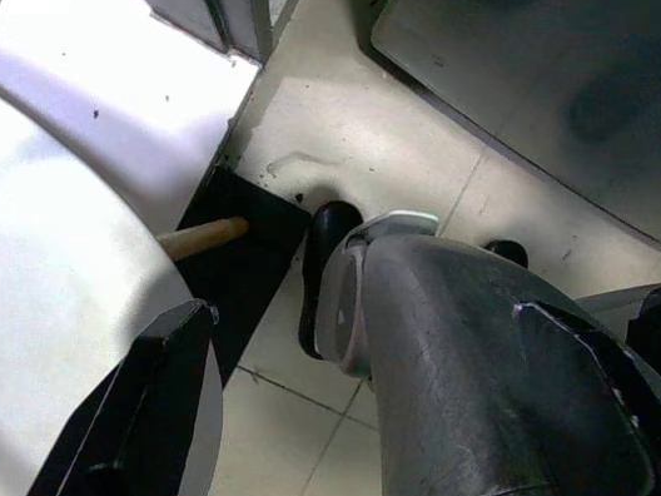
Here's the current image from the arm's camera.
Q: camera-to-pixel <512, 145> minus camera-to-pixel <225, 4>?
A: by 0.115 m
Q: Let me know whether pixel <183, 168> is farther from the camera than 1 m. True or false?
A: False
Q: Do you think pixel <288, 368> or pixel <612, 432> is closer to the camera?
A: Pixel <612, 432>, it seems.
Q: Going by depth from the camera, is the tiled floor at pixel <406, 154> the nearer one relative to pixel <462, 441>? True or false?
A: False
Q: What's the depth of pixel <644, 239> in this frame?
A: It's about 0.672 m away.
